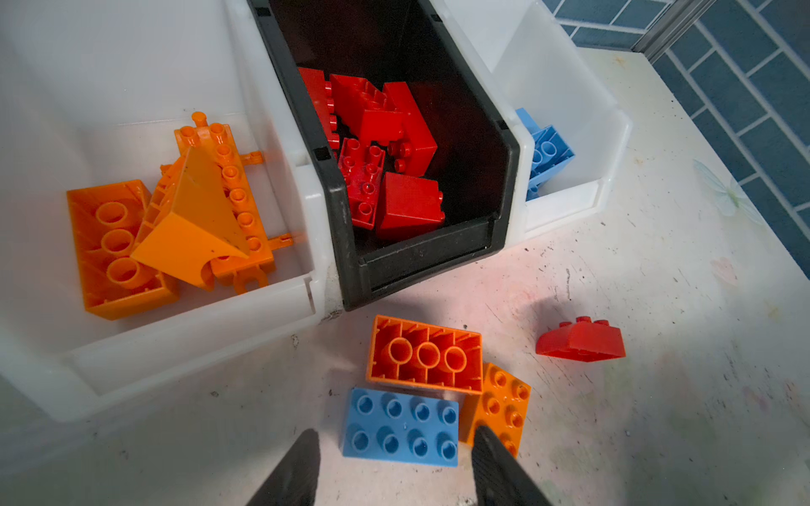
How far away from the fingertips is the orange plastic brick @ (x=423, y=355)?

Approximately 6.7 cm.

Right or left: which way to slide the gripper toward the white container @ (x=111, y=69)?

Left.

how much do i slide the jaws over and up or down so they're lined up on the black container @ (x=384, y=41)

Left by 0.9 cm, then up by 13.7 cm.

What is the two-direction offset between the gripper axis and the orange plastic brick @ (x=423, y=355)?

Right by 1.5 cm, then down by 2.5 cm.

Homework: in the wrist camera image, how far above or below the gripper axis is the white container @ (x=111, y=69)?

Up by 11.1 cm.

